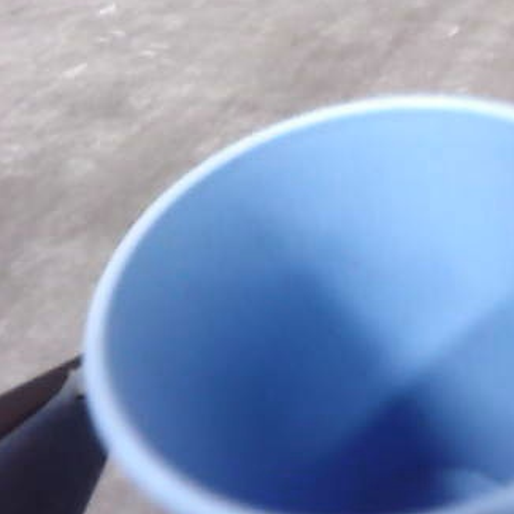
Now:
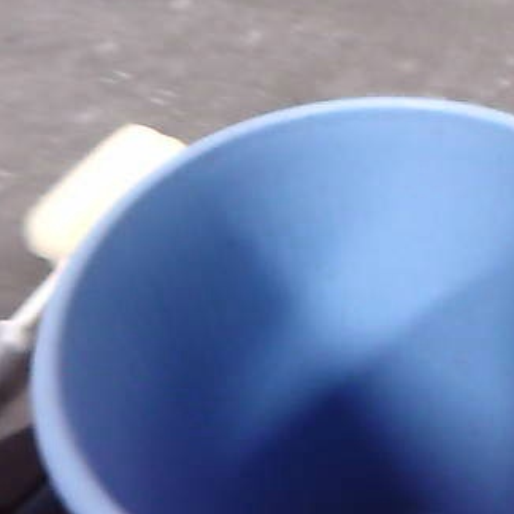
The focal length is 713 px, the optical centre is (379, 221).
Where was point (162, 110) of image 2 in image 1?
[151, 61]
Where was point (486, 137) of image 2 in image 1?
moved
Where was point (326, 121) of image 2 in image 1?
moved
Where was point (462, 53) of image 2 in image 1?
out of view
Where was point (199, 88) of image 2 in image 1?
[193, 39]
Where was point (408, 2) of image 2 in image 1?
out of view
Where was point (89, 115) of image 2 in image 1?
[76, 70]
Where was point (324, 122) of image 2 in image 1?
moved
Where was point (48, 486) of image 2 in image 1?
on the gripper
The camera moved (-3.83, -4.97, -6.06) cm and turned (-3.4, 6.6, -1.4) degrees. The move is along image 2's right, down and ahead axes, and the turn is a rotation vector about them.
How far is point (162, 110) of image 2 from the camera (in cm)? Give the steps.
Match in image 1: (151, 61)
Lens distortion: small
Corrected for the turn = (151, 61) rotated by (3.4, -6.6, 1.4) degrees = (57, 1)
Disparity in y = 1 - 110 = -109 px
Pixels from centre = 1 - 221 = -220 px
Depth = (focal length * move down - pixels from centre * move ahead) / disparity = (713 * (-4.97) - (-220) * (-6.06)) / (-109) = (-3543.61 - 1333.2) / (-109) = -4876.81 / (-109) = 44.7 cm
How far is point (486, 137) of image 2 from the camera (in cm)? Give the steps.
Match in image 1: it moved, so can't triangulate
Depth by eye ~ 10.4 cm
